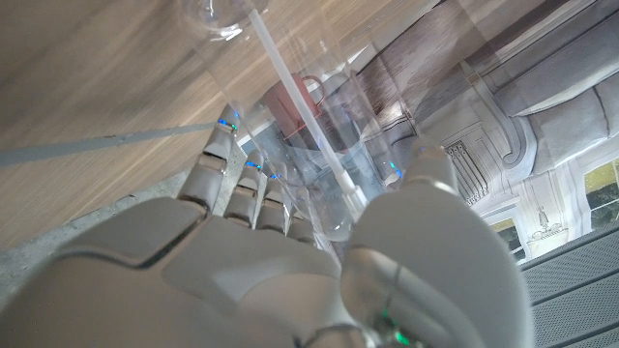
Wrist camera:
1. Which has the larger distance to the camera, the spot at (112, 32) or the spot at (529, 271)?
The spot at (529, 271).
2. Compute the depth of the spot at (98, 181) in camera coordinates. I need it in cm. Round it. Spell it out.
Twenty-four centimetres.
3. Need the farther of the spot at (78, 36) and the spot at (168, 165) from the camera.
The spot at (168, 165).
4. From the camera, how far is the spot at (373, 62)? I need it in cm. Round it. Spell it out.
Sixty-nine centimetres.
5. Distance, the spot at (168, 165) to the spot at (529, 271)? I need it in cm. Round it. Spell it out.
One hundred ninety-five centimetres.
